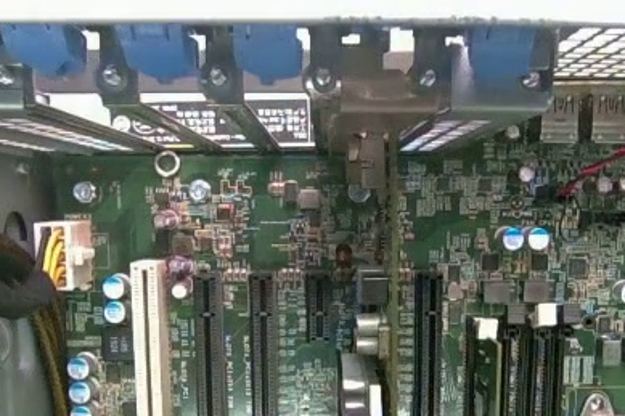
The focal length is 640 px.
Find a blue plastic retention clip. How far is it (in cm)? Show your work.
Location: (158, 50)
Opposite edges: (124, 53), (196, 53)
Apparent size = 196 - 124 = 72 px
True size ≈ 1.2 cm
Distance from the camera = focal length * true size / apparent size = 640 * 1.2 / 72 = 10.7 cm
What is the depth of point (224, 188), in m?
0.231
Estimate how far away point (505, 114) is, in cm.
13.0
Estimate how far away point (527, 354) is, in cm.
23.6
